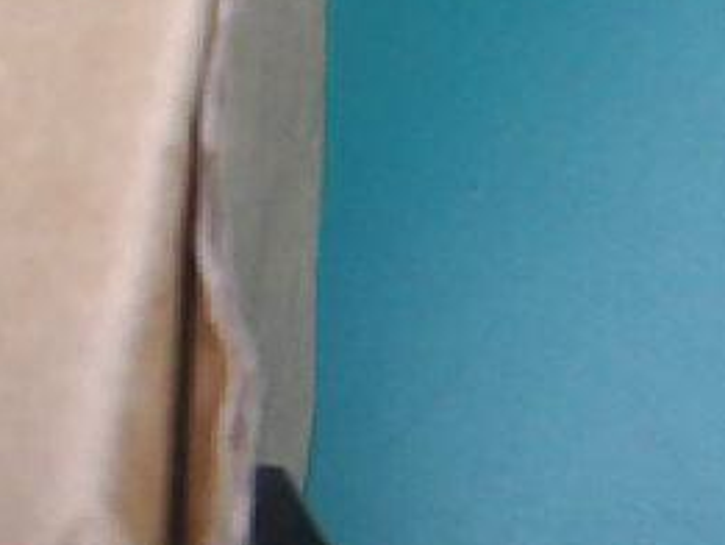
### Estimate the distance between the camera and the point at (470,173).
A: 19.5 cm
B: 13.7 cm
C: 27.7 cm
C

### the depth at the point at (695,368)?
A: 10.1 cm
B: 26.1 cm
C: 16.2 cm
B

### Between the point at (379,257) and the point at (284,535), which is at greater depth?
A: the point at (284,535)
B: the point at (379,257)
B

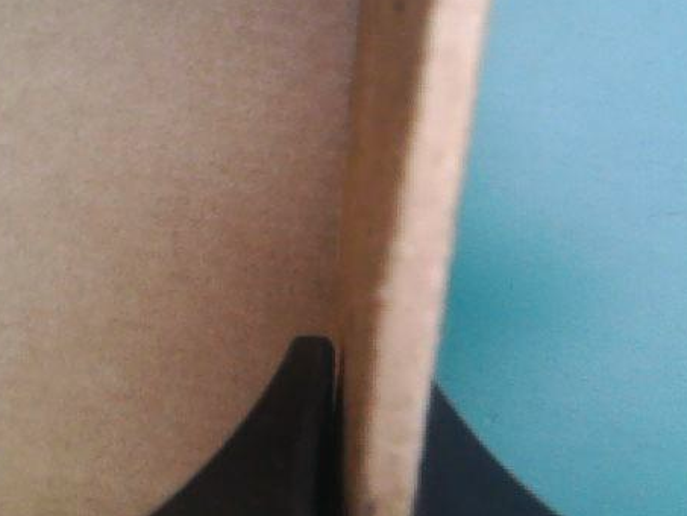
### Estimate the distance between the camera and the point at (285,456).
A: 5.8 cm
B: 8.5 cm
B

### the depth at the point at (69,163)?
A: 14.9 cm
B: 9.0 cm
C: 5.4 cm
A

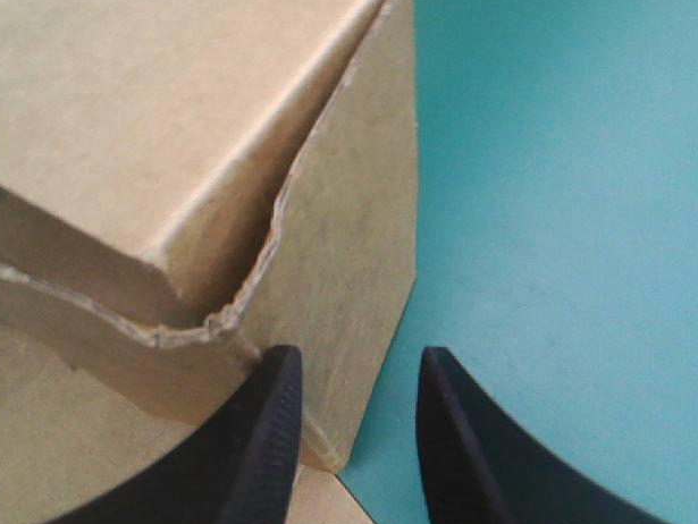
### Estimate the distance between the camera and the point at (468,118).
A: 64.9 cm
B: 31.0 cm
B

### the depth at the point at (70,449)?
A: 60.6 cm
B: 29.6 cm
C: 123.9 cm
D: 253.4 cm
B

